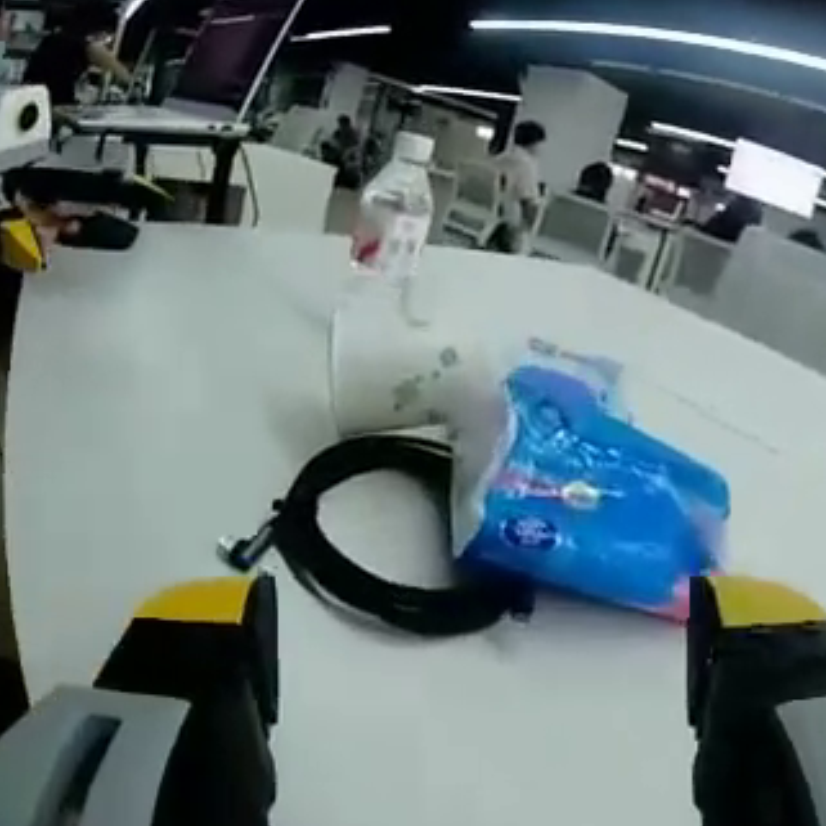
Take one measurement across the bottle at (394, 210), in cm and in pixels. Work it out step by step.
Physical size: about 13.0 cm
Endpoints: (380, 289), (409, 134)
Size in the image = sqrt((409 - 380)^2 + (289 - 134)^2) = 158 px
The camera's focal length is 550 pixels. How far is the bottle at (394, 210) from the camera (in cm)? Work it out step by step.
Depth = focal length * physical size / size in the image = 550 * 13.0 / 158 = 45.3 cm
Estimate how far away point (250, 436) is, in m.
0.29
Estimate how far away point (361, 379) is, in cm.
28.0
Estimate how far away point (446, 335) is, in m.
0.29
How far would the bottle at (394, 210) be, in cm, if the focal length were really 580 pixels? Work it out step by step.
Depth = focal length * physical size / size in the image = 580 * 13.0 / 158 = 47.7 cm
